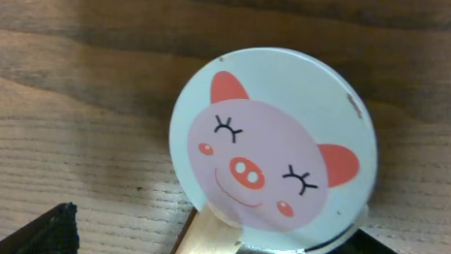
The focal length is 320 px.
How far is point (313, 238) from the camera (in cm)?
7.0
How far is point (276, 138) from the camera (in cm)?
6.8
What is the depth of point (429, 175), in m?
0.086
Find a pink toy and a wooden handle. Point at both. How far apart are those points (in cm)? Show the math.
Pink toy: pixel (240, 139), depth ≈ 7.2 cm
Wooden handle: pixel (210, 244), depth ≈ 8.4 cm
Difference across the image ≈ 3.0 cm
Depth difference = 8.4 − 7.2 = 1.2 cm
Straight-line distance = √(difference across the image² + depth difference²) = √(3.0² + 1.2²) = 3.2 cm
